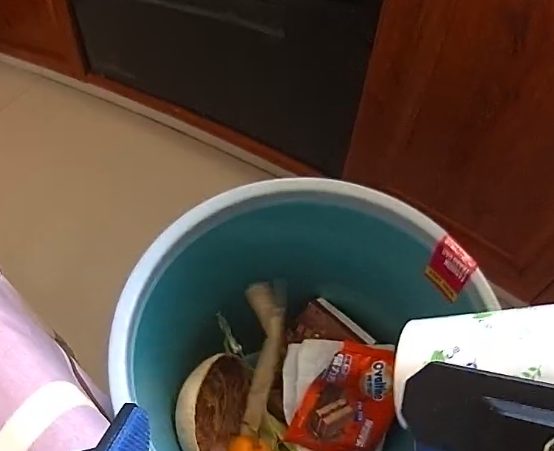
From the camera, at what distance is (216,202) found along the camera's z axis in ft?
0.92

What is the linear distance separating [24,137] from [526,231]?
1022 millimetres

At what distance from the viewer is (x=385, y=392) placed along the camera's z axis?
327 mm

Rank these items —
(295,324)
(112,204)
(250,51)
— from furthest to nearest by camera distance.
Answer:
(112,204), (250,51), (295,324)

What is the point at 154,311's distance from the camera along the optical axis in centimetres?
26.5

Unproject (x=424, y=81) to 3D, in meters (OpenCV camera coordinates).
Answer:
(0.173, -0.176, 0.506)

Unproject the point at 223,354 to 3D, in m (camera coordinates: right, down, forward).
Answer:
(-0.041, 0.098, 0.337)

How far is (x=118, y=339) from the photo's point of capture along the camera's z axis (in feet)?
0.73

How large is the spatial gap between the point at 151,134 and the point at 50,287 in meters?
0.39

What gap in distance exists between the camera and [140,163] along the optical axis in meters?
0.89

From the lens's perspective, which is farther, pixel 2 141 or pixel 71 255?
pixel 2 141

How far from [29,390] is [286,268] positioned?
0.739ft

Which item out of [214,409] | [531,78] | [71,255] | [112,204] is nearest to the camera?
[214,409]

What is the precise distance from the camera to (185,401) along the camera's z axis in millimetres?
308

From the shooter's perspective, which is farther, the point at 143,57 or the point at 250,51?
the point at 143,57

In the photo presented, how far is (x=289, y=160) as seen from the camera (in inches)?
30.04

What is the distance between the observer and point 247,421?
1.124 ft

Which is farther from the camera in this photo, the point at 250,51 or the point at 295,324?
the point at 250,51

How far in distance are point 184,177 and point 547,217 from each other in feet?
2.10

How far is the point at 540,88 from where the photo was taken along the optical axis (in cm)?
41.8

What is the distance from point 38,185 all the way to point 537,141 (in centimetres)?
87.8

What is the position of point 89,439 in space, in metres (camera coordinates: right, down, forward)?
(-0.075, 0.082, 0.154)

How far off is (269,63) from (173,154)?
1.149 feet
